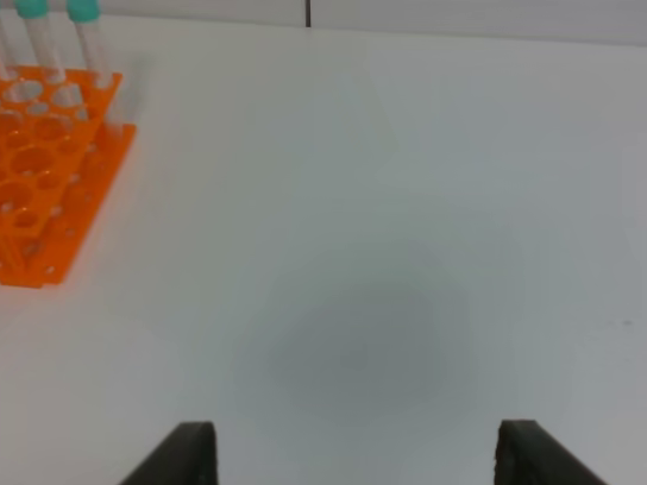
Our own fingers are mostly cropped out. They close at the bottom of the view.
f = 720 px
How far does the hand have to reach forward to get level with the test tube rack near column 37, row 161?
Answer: 36.4 centimeters
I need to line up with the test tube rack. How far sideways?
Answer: 17.9 centimeters to the left
